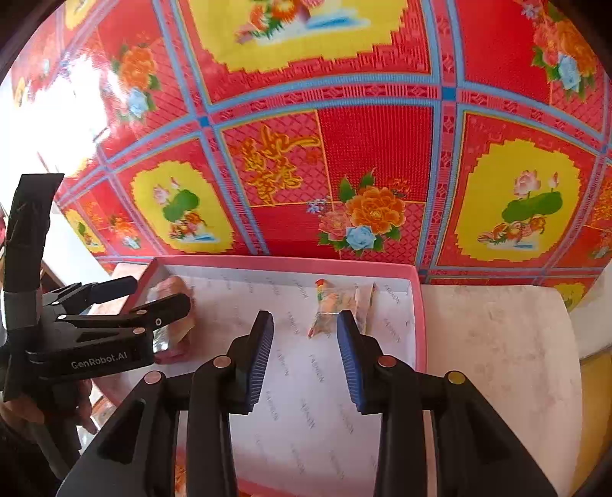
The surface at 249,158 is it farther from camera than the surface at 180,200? no
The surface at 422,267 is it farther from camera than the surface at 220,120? yes
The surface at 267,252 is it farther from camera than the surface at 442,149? yes
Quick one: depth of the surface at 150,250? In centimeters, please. approx. 26.2 cm
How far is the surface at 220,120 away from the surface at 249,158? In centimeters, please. approx. 3.4 cm
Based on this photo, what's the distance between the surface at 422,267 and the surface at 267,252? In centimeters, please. approx. 13.8 cm
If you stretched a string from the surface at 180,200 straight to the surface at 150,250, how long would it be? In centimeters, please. approx. 12.8 cm
